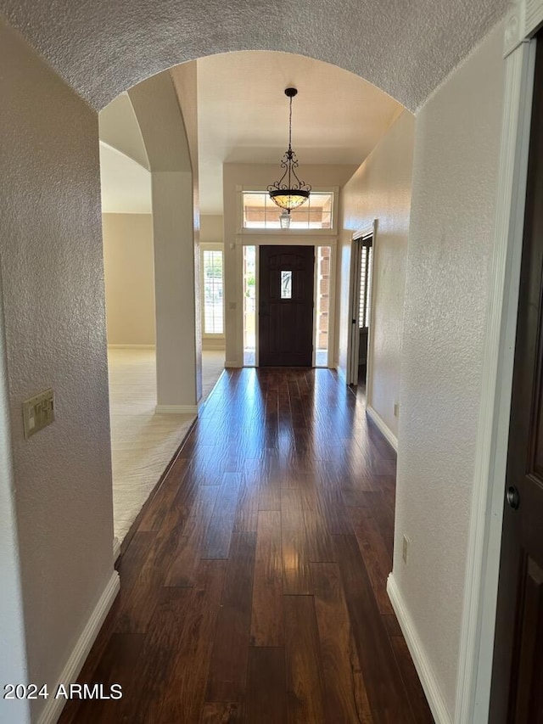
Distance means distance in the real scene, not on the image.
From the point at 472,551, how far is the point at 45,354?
1.39 metres

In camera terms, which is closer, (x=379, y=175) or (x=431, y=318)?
(x=431, y=318)

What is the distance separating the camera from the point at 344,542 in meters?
2.51

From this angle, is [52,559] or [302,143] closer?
[52,559]

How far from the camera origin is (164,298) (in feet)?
16.0

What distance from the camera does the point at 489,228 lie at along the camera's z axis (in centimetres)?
120

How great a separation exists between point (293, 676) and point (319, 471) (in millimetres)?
1889

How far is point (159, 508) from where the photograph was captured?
2887 mm

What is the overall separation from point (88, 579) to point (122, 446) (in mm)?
2297

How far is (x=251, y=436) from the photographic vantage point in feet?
14.1

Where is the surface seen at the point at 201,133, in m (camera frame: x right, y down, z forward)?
(-0.97, -3.15, 6.29)

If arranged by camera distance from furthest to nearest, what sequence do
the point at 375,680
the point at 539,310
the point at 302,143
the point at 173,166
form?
the point at 302,143 > the point at 173,166 > the point at 375,680 > the point at 539,310

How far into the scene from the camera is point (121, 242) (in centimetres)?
961

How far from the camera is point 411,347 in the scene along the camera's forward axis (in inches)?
72.4

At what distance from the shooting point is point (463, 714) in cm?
129

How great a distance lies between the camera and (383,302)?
4543 millimetres

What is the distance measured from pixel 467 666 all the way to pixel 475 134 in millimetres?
1505

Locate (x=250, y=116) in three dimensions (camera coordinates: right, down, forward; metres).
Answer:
(-0.26, -3.04, 5.64)

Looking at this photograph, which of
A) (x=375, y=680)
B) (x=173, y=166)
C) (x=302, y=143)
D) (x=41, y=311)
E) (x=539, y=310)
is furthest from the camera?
(x=302, y=143)

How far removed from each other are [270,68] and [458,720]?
501 centimetres

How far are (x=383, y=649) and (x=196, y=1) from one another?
7.67 feet

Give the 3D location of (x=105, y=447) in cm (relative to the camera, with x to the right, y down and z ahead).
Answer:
(-73, 38, 201)

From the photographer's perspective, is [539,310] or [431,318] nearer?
[539,310]
